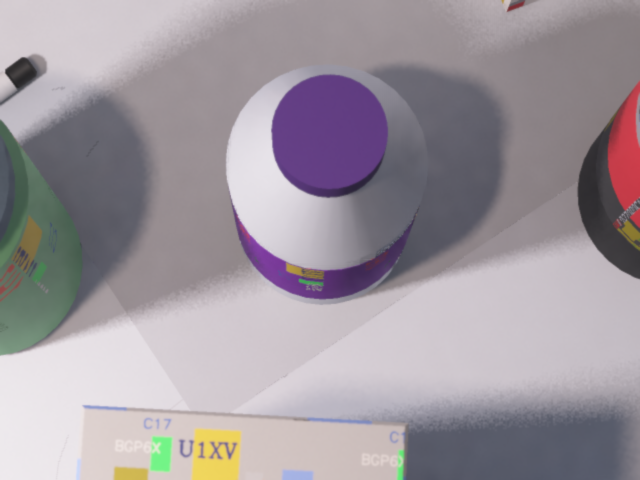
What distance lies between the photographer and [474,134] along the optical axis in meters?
0.630

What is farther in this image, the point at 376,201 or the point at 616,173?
the point at 616,173

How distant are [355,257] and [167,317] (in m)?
0.113

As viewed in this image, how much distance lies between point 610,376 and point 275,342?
0.358ft

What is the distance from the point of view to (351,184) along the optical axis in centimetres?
48.7

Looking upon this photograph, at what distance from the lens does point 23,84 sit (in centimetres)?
62.7

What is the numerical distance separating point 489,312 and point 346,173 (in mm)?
148

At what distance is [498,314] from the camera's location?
622 millimetres

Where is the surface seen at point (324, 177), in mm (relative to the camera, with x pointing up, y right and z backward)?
(16, 1, -488)

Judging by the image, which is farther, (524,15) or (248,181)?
(524,15)

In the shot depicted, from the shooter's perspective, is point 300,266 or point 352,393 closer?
point 300,266

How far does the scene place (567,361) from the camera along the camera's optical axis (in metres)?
0.620

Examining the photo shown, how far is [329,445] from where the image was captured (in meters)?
0.396

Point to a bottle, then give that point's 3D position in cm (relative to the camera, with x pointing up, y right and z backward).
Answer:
(325, 182), at (1.5, 0.1, -48.7)

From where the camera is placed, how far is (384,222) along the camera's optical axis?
52.1 cm

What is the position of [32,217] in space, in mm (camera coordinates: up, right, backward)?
(6, -76, -503)

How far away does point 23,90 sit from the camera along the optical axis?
63.1 centimetres

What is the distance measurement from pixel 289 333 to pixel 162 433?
0.225 meters
